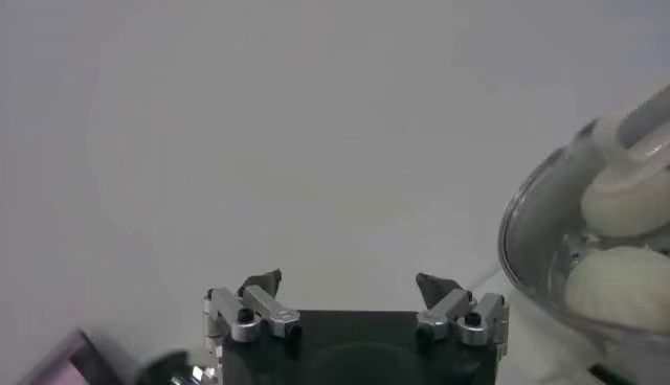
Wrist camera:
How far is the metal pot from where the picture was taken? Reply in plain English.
It's roughly 0.320m from the lens.
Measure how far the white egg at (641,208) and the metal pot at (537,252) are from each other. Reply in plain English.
Around 0.090m, point to point.
